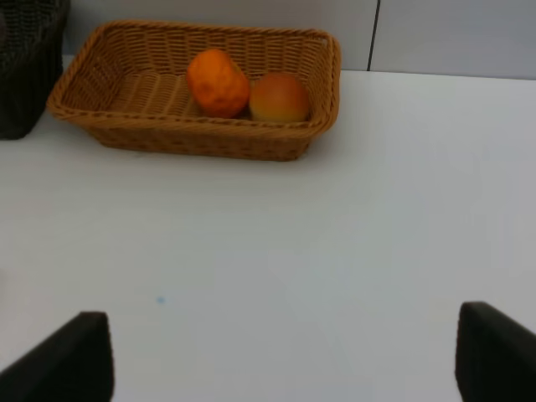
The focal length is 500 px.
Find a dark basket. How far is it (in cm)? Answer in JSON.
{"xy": [28, 60], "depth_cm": 53.5}
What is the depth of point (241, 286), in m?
0.437
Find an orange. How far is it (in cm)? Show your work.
Pixel: (219, 85)
Endpoints: (196, 57), (239, 111)
Size in pixels = sqrt((239 - 196)^2 + (111 - 57)^2) = 69 px
Actual size ≈ 7.3 cm
Distance = focal length * actual size / size in pixels = 500 * 7.3 / 69 = 52.9 cm
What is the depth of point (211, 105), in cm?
53.9
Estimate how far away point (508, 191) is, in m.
0.508
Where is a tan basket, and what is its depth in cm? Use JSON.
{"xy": [121, 90], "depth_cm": 62.4}
